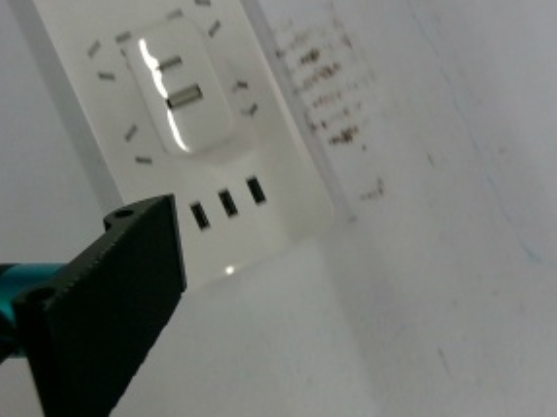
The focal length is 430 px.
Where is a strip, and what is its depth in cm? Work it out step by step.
Location: (100, 57)
Edge pixels: (89, 129), (260, 43)
Apparent size = sqrt((260 - 89)^2 + (129 - 43)^2) = 191 px
Actual size: about 8.7 cm
Distance from the camera = focal length * actual size / apparent size = 430 * 8.7 / 191 = 19.6 cm
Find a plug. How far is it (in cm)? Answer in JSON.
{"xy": [180, 98], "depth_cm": 19.1}
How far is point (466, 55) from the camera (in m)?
0.23
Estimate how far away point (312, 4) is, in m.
0.22
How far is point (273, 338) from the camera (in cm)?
22.0
